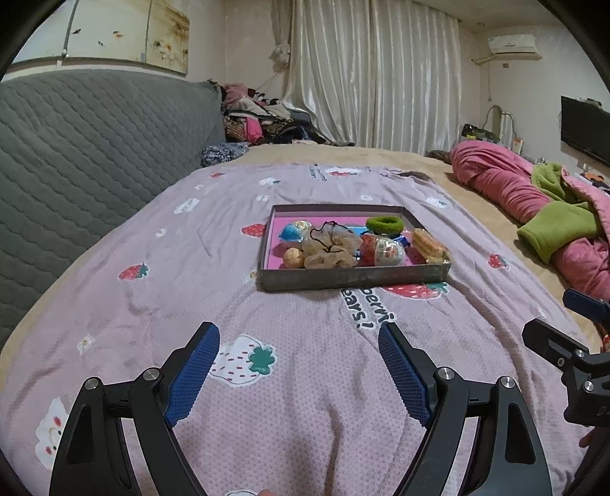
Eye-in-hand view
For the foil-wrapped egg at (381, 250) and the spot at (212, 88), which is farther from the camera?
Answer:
The spot at (212, 88).
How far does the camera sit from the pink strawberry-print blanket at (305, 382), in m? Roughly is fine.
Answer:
Around 0.21 meters.
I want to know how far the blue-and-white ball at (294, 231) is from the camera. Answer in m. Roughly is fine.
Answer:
Around 0.38 meters.
